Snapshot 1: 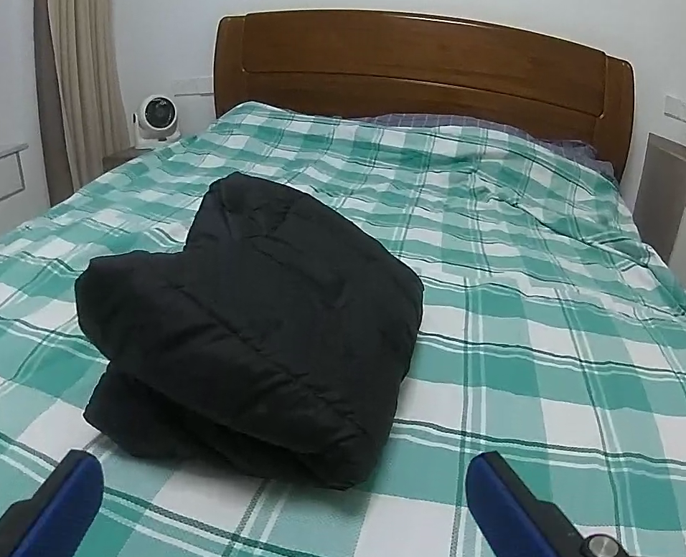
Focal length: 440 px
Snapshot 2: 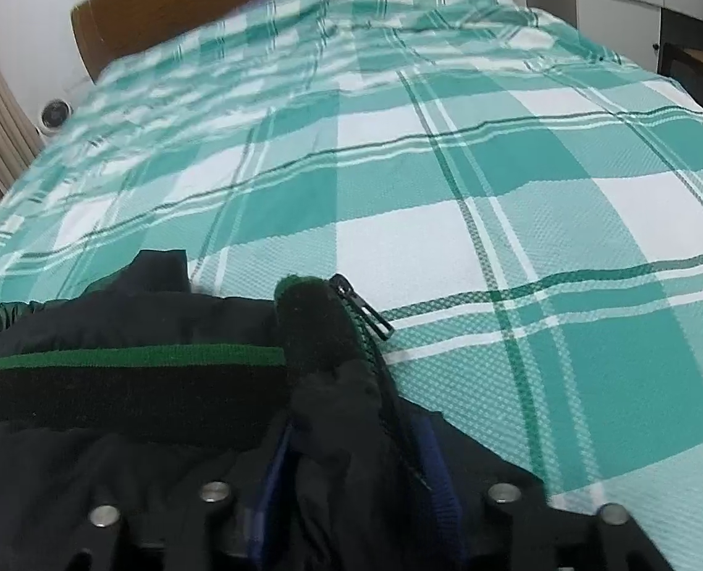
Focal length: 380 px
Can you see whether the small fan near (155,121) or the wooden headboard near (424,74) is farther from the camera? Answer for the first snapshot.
small fan
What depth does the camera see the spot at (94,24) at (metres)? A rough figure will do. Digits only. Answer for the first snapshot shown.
1.9
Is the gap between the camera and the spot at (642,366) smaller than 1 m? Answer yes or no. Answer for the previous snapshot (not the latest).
yes
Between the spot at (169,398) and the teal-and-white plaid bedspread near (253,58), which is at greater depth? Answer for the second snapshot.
teal-and-white plaid bedspread near (253,58)
